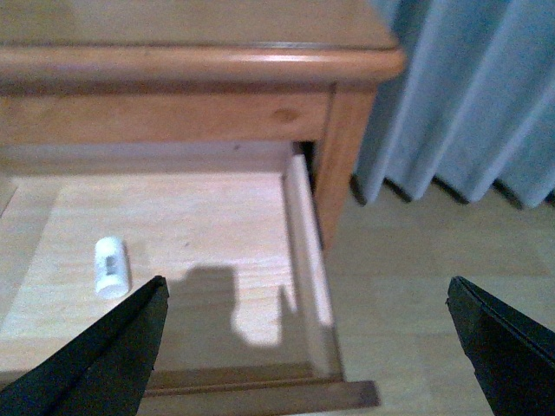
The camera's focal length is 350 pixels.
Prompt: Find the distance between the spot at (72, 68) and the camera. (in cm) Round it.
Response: 24 centimeters

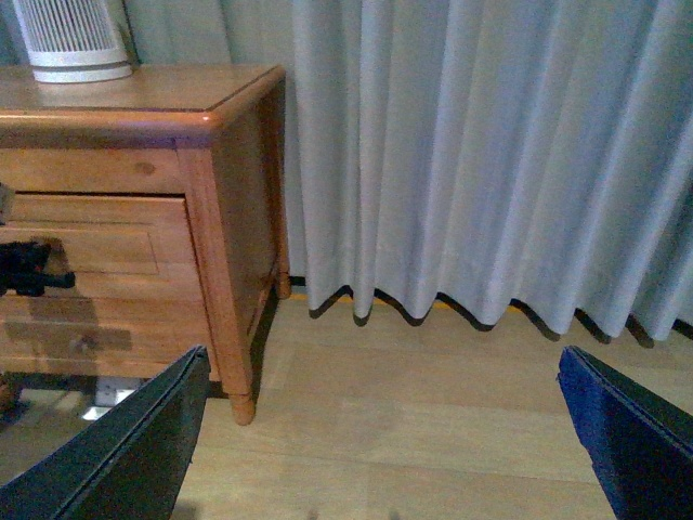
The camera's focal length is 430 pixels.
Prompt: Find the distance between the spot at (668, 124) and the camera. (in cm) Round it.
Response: 68 centimeters

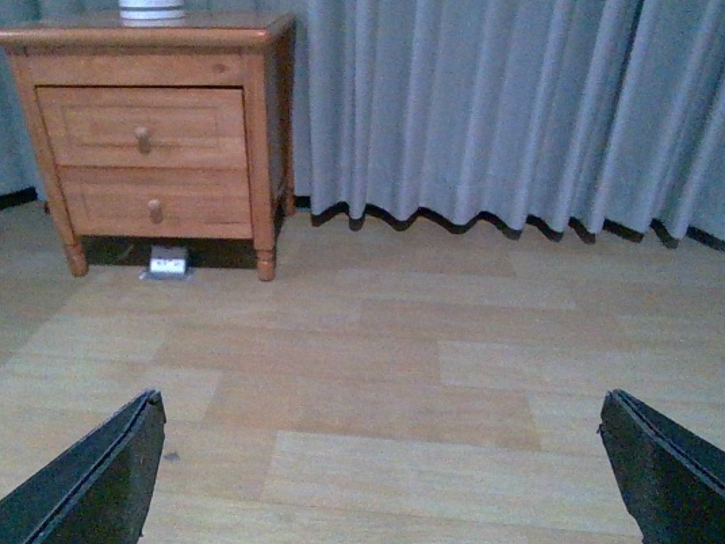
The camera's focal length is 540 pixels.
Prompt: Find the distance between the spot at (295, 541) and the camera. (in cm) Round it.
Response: 65 centimeters

